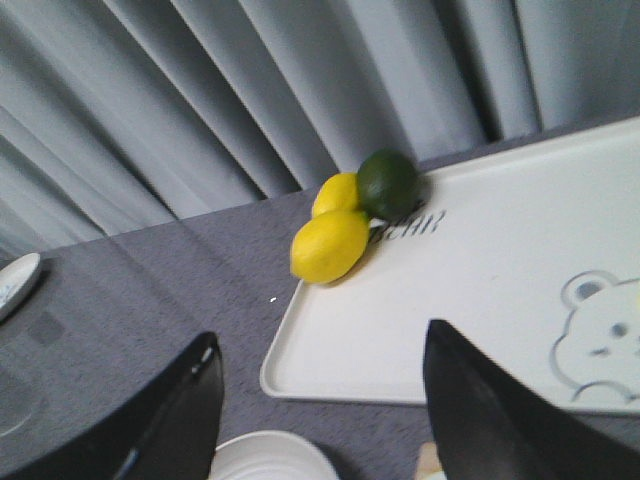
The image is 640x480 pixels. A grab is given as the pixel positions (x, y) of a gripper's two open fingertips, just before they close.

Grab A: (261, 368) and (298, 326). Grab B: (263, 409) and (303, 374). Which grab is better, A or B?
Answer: B

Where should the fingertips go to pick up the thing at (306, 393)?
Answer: [[265, 412], [304, 376]]

